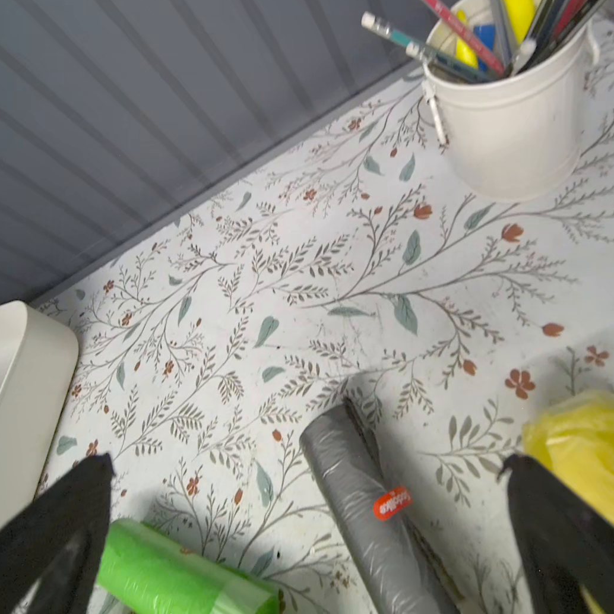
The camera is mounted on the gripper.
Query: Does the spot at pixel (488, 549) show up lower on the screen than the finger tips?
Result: Yes.
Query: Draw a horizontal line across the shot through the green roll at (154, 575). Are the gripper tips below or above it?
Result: The gripper tips appear above the green roll at (154, 575) in the shot.
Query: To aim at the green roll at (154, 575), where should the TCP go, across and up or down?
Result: Adjust 107 millimetres to the left and 215 millimetres down.
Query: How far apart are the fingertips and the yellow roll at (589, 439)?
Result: 166 millimetres in a straight line.
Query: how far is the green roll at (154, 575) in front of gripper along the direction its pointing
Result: 86 millimetres along the approach axis.
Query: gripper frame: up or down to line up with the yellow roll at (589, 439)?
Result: In the tool frame, pointing straight at the yellow roll at (589, 439) requires the gripper to move down.
